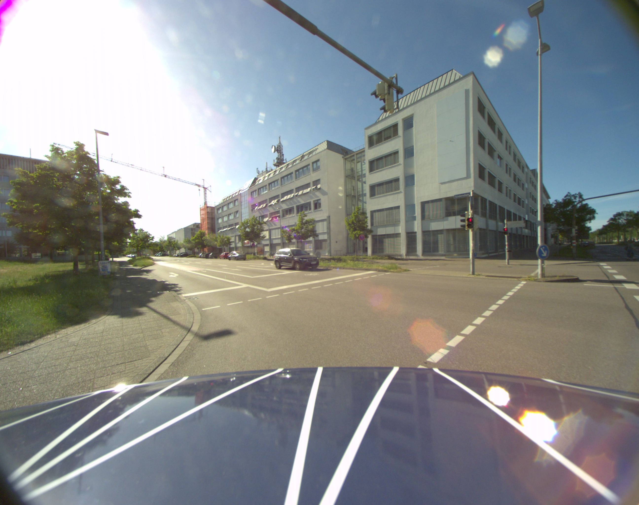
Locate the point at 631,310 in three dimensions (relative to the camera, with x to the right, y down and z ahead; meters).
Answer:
(7.34, 1.30, 5.29)

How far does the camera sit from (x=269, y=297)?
8653 mm

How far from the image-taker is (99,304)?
24.8 ft

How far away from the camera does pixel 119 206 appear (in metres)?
16.5

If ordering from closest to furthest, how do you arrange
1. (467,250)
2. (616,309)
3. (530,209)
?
(616,309)
(467,250)
(530,209)

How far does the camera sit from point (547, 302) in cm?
626

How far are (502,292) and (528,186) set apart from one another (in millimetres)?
62148

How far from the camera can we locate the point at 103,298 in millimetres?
8529

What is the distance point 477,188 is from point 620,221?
102405 millimetres

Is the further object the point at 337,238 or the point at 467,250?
the point at 337,238

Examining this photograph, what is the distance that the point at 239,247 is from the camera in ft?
228

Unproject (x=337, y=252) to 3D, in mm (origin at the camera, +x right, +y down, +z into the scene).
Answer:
(3022, -385, 39863)

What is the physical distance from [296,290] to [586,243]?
92892 millimetres

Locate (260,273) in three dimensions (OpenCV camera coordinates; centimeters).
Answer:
(-455, 141, 1695)

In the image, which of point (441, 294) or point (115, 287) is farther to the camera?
point (115, 287)

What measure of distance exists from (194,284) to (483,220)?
95.6ft

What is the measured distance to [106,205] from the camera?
15870 mm

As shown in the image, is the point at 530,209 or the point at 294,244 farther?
the point at 530,209

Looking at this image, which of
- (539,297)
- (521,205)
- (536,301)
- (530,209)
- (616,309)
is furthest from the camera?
(530,209)

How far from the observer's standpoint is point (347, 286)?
10015 millimetres

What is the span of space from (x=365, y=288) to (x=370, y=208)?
24578 mm

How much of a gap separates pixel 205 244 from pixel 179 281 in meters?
57.6

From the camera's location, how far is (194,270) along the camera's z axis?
2216 cm
